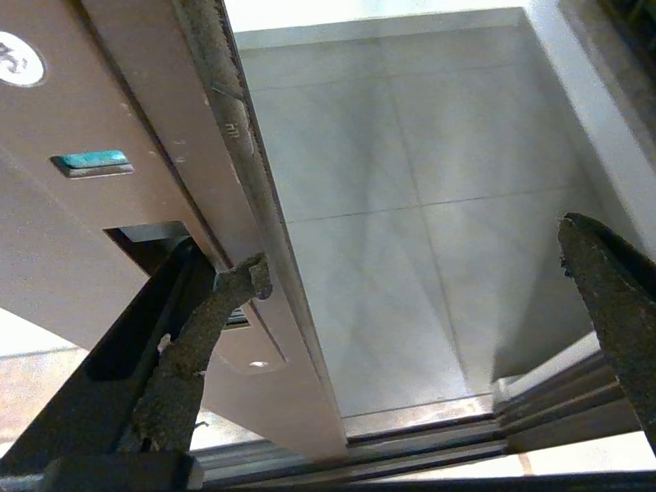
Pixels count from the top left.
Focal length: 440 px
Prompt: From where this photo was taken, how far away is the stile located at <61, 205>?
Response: It's about 7.3 in away.

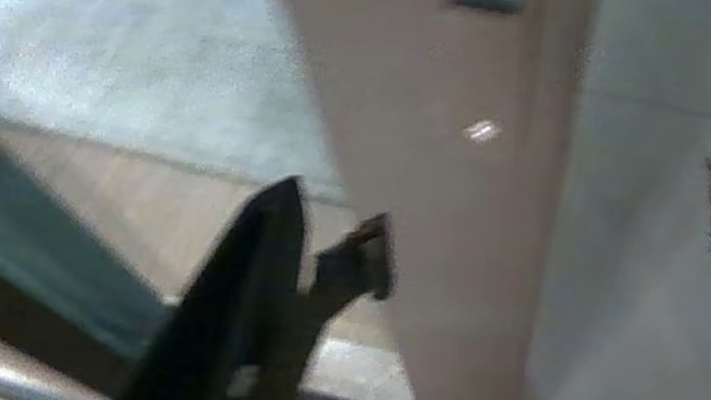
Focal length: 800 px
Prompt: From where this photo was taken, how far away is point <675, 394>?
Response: It's about 44.6 in away.

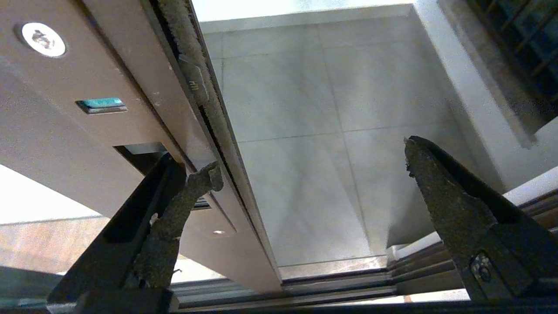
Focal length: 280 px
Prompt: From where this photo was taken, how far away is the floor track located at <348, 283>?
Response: It's about 41.8 in away.

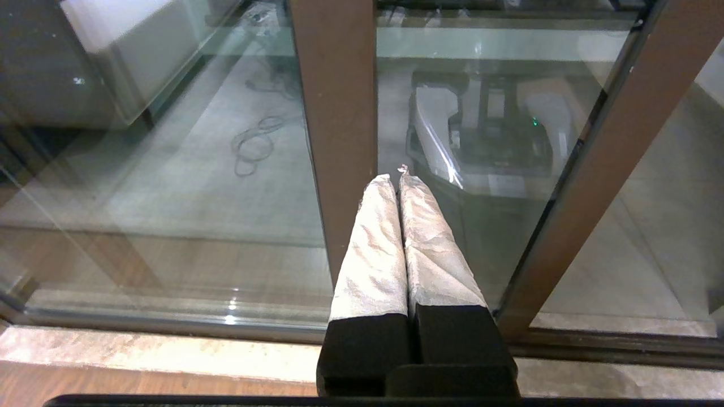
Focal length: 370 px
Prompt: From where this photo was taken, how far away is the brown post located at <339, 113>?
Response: It's about 18.3 in away.

